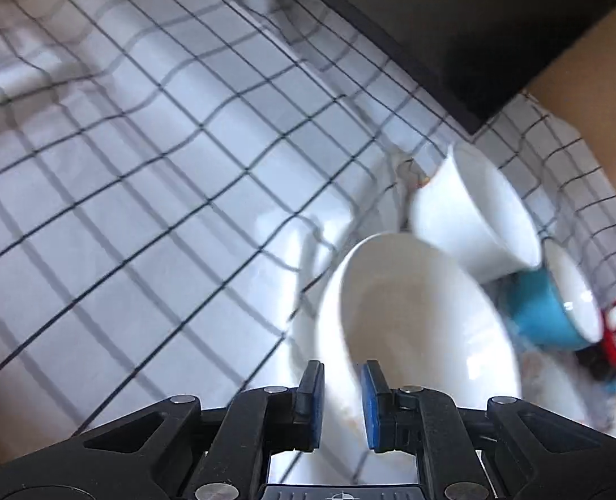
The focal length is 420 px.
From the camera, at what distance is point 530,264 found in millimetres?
361

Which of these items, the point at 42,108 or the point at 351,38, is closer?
the point at 42,108

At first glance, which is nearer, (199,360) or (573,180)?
(199,360)

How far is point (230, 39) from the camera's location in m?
0.329

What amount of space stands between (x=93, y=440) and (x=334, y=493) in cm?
4.9

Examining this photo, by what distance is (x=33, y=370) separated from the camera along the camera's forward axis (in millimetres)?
162

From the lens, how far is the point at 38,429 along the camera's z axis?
149 millimetres

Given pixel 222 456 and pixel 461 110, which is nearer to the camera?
pixel 222 456

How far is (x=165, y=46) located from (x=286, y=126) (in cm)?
11.9

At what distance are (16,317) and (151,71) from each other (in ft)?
0.682

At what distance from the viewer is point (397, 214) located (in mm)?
381

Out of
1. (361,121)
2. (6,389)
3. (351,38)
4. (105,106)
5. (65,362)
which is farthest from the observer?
(351,38)

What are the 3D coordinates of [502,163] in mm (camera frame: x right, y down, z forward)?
(240, -111, 482)

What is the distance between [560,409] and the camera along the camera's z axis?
36.2 centimetres

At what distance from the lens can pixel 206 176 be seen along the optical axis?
0.288 metres

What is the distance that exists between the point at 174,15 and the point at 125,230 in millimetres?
205

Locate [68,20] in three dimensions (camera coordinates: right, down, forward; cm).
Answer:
(-20.7, -19.5, 27.9)

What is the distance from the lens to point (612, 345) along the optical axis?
46.1 cm

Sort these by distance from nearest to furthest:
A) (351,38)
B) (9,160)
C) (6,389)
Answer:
(6,389) < (9,160) < (351,38)

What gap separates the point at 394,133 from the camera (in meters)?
0.477

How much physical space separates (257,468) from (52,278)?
176mm

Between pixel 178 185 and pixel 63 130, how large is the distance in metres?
0.090

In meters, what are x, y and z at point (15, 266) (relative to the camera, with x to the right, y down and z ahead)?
(-0.151, 0.006, 0.180)
